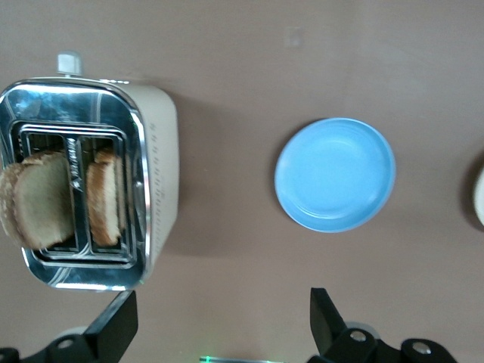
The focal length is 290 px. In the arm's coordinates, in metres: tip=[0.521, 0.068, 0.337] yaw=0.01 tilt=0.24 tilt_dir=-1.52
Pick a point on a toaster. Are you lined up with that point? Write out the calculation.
Toaster: pixel (76, 116)
Going straight down, the gripper lands at: (235, 155)
Error right in the picture ≈ -0.155 m
Error up in the picture ≈ 0.085 m
Picture right, in the arm's axes = (cos(yaw), sin(yaw)) = (cos(0.01), sin(0.01)) = (1.000, 0.010)
Picture up, in the arm's axes = (-sin(yaw), cos(yaw)) = (-0.010, 1.000)
Move = error right × picture right + error up × picture up = -0.155 × (1.000, 0.010) + 0.085 × (-0.010, 1.000) = (-0.156, 0.083) m
Goal = tip + move = (0.521, 0.068) + (-0.156, 0.083) = (0.365, 0.151) m
Length of the move = √((-0.156)² + 0.083²) = 0.177 m
Lined up (within 0.02 m)? 0.177 ≥ 0.02, so no
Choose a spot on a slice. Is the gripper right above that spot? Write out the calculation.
Slice: pixel (35, 213)
Going straight down, the gripper lands at: (235, 155)
Error right in the picture ≈ -0.201 m
Error up in the picture ≈ -0.009 m
Picture right, in the arm's axes = (cos(yaw), sin(yaw)) = (cos(0.01), sin(0.01)) = (1.000, 0.010)
Picture up, in the arm's axes = (-sin(yaw), cos(yaw)) = (-0.010, 1.000)
Move = error right × picture right + error up × picture up = -0.201 × (1.000, 0.010) + (-0.009) × (-0.010, 1.000) = (-0.201, -0.011) m
Goal = tip + move = (0.521, 0.068) + (-0.201, -0.011) = (0.320, 0.057) m
Length of the move = √((-0.201)² + (-0.011)²) = 0.201 m
Lined up (within 0.02 m)? 0.201 ≥ 0.02, so no
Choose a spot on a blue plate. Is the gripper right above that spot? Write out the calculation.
Blue plate: pixel (335, 178)
Going straight down, the gripper lands at: (235, 155)
Error right in the picture ≈ 0.171 m
Error up in the picture ≈ -0.043 m
Picture right, in the arm's axes = (cos(yaw), sin(yaw)) = (cos(0.01), sin(0.01)) = (1.000, 0.010)
Picture up, in the arm's axes = (-sin(yaw), cos(yaw)) = (-0.010, 1.000)
Move = error right × picture right + error up × picture up = 0.171 × (1.000, 0.010) + (-0.043) × (-0.010, 1.000) = (0.171, -0.041) m
Goal = tip + move = (0.521, 0.068) + (0.171, -0.041) = (0.692, 0.027) m
Length of the move = √(0.171² + (-0.041)²) = 0.176 m
Lined up (within 0.02 m)? 0.176 ≥ 0.02, so no
